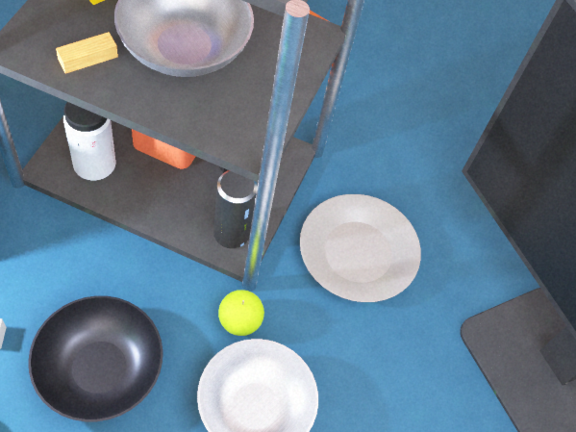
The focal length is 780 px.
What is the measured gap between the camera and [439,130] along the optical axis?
130.1 centimetres

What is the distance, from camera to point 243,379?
103.9 centimetres

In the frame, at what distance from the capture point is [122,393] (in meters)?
1.008

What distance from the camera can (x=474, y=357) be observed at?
3.585 ft

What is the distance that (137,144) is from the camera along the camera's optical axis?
3.870 ft

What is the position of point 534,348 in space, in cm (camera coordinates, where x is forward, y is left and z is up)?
(110.7, -34.5, -18.6)

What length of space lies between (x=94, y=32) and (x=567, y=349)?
73.6 centimetres

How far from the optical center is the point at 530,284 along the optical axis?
1.171 m

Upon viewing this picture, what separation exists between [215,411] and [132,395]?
109 mm

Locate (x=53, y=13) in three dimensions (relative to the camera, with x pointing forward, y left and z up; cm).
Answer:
(96.7, 29.3, 25.2)

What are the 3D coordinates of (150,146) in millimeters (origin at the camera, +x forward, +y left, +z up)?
(1169, 207, 104)

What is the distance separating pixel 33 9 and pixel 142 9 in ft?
0.458

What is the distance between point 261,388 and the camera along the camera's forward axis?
103.7 cm

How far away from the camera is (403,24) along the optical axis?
141.6 cm

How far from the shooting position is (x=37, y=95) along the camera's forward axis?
1.241 meters
